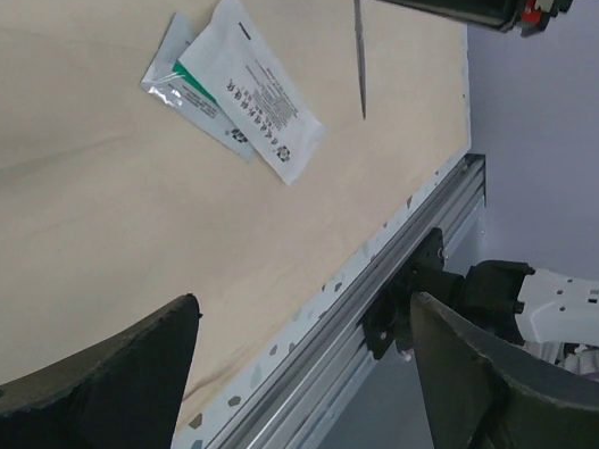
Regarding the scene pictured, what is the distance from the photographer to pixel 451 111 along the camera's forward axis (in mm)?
590

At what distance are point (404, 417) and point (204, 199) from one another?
19.36 inches

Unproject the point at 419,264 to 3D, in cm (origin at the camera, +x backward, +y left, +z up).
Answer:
(-55.2, -15.3, -5.0)

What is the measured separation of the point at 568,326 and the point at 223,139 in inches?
14.14

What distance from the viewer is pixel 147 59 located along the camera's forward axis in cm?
24.5

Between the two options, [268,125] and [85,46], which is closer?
[85,46]

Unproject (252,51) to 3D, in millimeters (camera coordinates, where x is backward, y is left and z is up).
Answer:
(-290, 30, 112)

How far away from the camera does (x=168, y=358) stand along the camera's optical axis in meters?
0.119

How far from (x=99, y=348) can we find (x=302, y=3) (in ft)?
0.995

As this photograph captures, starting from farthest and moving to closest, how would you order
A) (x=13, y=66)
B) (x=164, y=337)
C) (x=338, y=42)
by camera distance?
(x=338, y=42) > (x=13, y=66) > (x=164, y=337)

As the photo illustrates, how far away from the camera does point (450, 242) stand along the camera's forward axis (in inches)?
25.87

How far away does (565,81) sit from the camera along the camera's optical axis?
0.582m

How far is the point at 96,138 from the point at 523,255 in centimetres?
74.2

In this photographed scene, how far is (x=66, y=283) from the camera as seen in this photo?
0.761ft

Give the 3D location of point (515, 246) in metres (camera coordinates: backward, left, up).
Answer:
(-0.767, -0.387, -0.039)

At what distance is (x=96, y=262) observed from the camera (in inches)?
9.51

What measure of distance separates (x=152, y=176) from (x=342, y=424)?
359mm

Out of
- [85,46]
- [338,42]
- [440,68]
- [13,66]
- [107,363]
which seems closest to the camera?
[107,363]

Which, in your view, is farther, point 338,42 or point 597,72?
point 597,72

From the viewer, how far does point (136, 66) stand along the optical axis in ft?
0.791

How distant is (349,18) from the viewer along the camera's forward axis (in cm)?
37.7

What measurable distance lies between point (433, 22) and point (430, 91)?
0.078 metres

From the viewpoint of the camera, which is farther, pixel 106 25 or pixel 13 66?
pixel 106 25
